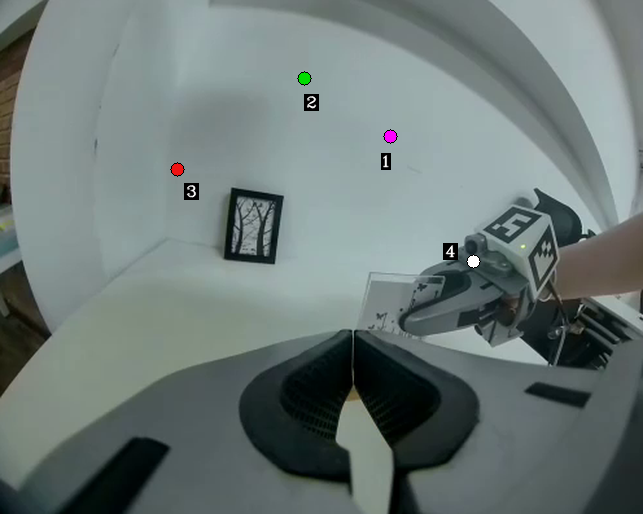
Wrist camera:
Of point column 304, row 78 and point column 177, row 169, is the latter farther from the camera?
Yes.
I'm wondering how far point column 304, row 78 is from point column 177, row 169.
It's about 33.5 centimetres.
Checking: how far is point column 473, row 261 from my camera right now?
Depth: 18.5 centimetres.
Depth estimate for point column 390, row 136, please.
About 38.1 centimetres.
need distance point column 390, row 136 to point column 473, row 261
roughly 34.7 centimetres
